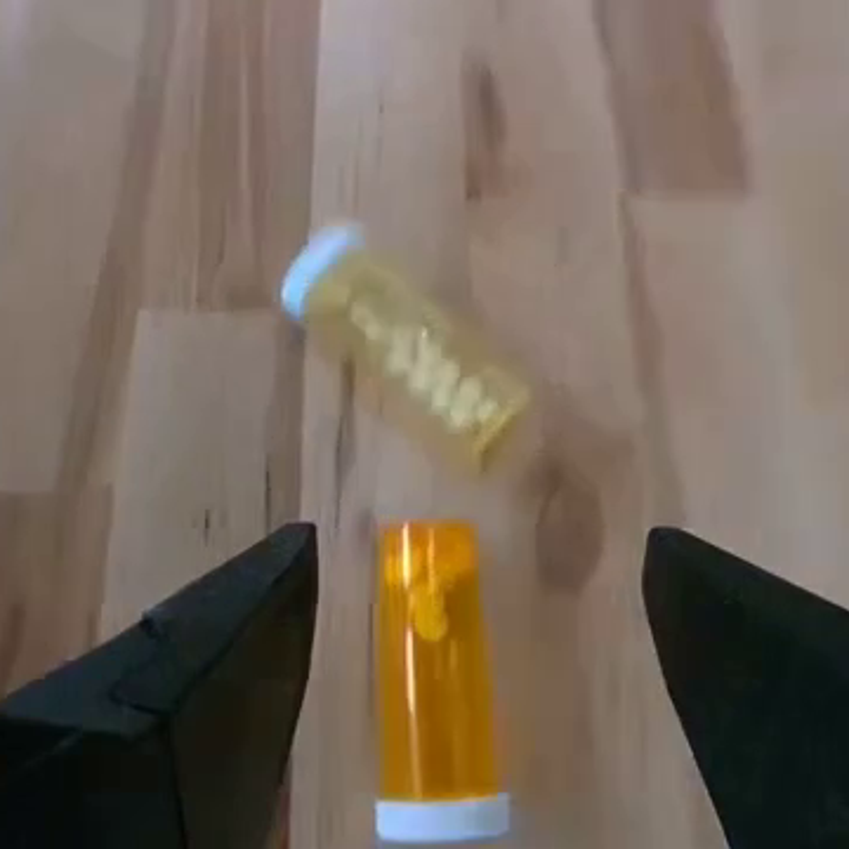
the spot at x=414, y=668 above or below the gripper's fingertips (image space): below
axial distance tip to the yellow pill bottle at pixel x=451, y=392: 91 mm
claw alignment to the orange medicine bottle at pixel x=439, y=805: 8 mm to the left, 62 mm down
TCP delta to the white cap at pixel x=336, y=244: 32 mm to the left, 35 mm up, 90 mm forward
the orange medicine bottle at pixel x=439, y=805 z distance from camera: 146 mm
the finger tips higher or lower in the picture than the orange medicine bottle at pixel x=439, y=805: higher
